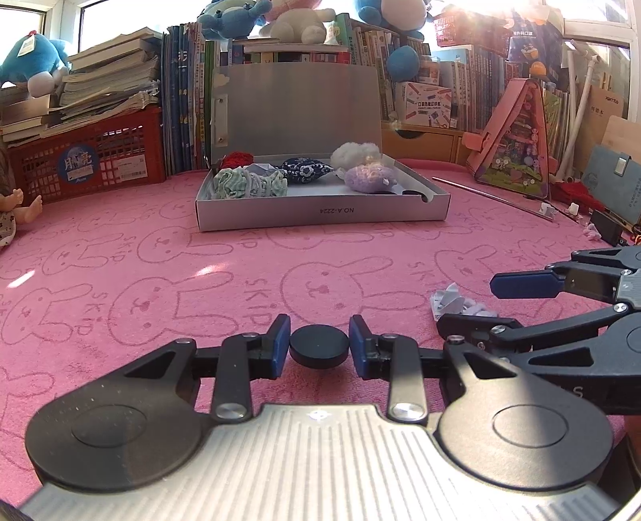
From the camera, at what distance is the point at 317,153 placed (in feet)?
1.636

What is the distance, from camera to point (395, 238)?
0.303 m

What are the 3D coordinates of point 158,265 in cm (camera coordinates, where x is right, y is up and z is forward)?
(-14.6, -1.3, 24.4)

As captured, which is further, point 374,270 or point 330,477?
point 374,270

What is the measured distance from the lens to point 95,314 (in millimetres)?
182

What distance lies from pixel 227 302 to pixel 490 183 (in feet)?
1.799

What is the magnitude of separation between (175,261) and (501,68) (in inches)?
33.17

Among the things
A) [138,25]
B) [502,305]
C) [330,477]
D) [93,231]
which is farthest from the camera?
[138,25]

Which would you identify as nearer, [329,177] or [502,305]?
[502,305]

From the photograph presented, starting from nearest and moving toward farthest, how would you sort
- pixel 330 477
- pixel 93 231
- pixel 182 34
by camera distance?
pixel 330 477
pixel 93 231
pixel 182 34

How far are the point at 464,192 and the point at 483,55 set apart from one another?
42.3 centimetres

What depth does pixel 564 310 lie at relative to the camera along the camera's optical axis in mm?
203

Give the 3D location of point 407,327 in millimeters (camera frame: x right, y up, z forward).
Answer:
(59, -51, 192)

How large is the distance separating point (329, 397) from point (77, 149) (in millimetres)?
592

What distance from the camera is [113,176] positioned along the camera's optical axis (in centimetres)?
44.8

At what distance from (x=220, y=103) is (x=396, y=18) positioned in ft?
1.433

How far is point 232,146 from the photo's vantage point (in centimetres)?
48.4

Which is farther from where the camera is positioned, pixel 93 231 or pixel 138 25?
pixel 138 25

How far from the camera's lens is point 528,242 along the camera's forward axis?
0.319 metres

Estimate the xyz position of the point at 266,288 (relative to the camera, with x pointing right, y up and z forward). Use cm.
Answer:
(-4.1, -2.8, 22.5)

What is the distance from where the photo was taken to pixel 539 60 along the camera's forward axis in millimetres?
540

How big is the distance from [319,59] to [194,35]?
24.5 cm

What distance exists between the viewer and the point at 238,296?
21.5 cm
